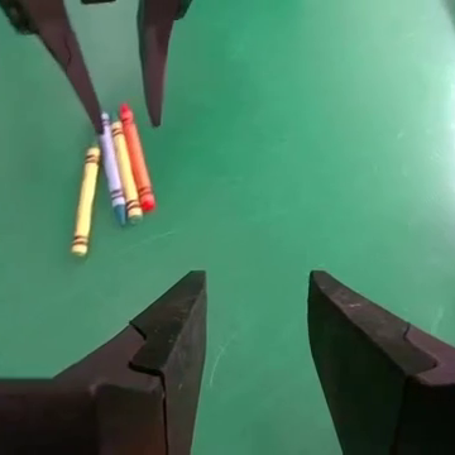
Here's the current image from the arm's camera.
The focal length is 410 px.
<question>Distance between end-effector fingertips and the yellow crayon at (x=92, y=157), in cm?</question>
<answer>It measures 20.8 cm.</answer>
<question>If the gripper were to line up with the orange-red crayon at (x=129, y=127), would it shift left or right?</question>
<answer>Left, judging by the image.</answer>
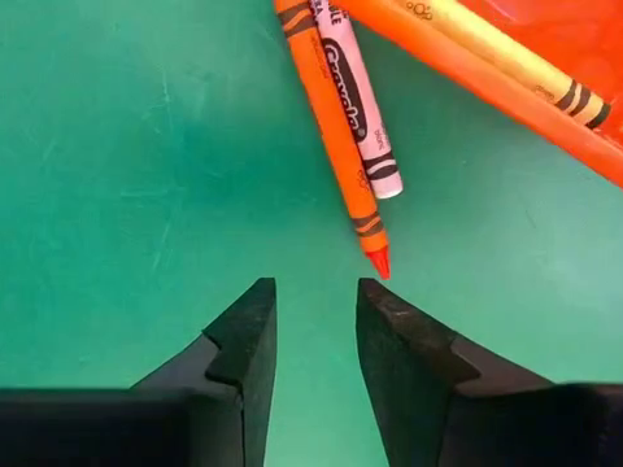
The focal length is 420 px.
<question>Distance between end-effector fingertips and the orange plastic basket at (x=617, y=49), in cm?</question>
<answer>It measures 10.1 cm.</answer>
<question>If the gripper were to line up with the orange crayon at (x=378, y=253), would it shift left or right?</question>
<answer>Right, judging by the image.</answer>
